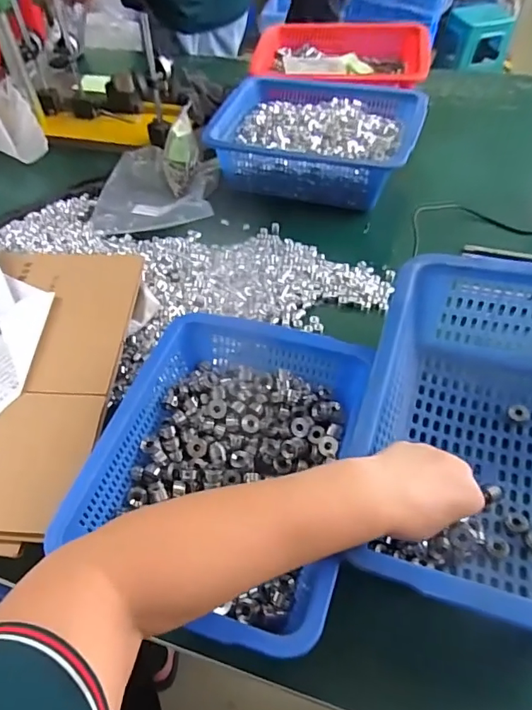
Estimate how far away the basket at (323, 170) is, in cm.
81.5
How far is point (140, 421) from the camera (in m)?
0.441
